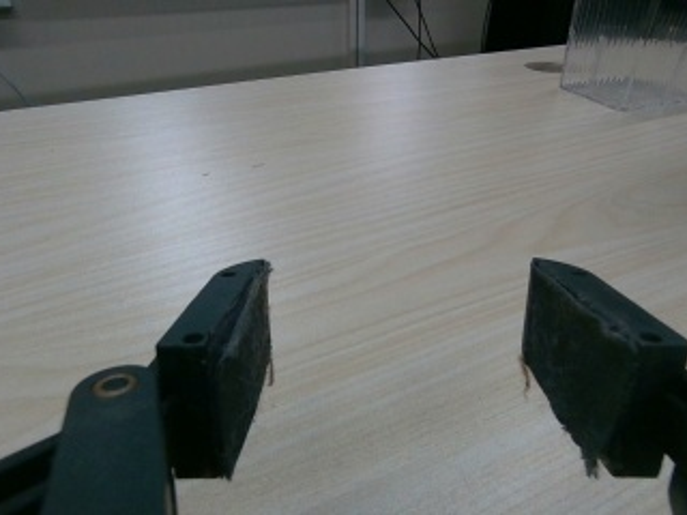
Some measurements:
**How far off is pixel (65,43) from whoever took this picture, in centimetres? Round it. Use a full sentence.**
In this image, the depth of pixel (65,43) is roughly 130 centimetres.

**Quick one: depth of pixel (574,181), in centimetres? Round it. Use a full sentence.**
The z-distance from the camera to pixel (574,181) is 28 centimetres.

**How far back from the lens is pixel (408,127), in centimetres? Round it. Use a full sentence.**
Pixel (408,127) is at a depth of 36 centimetres.

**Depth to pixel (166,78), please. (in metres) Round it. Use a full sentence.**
The depth of pixel (166,78) is 1.44 metres.

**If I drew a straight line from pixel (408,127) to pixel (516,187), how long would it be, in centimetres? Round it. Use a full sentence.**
The 3D distance between pixel (408,127) and pixel (516,187) comes to 11 centimetres.

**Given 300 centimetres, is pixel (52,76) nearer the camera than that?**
Yes.

